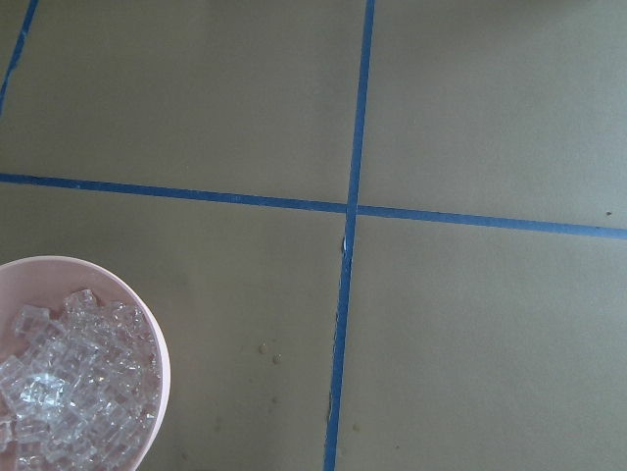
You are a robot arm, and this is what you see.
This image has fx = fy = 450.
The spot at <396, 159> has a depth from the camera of 0.48 m.
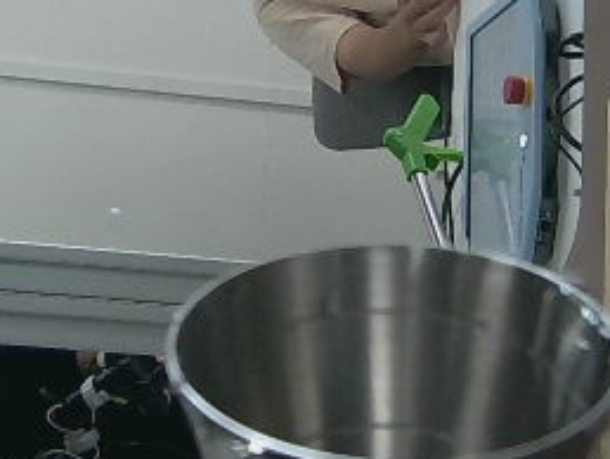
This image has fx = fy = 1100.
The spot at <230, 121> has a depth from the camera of 2.63 m.
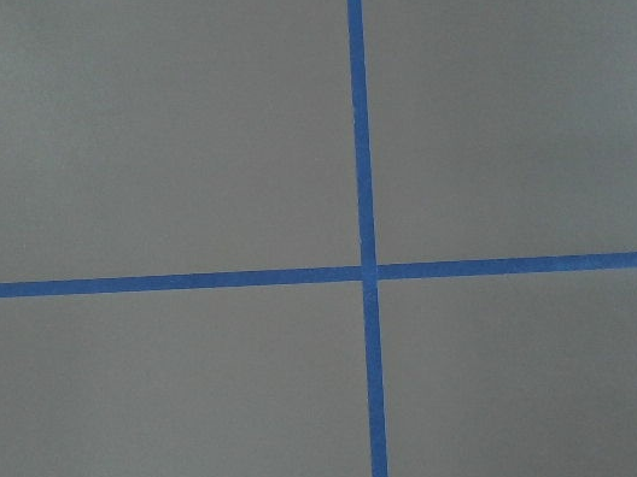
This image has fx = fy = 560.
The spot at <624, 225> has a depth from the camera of 0.36 m.
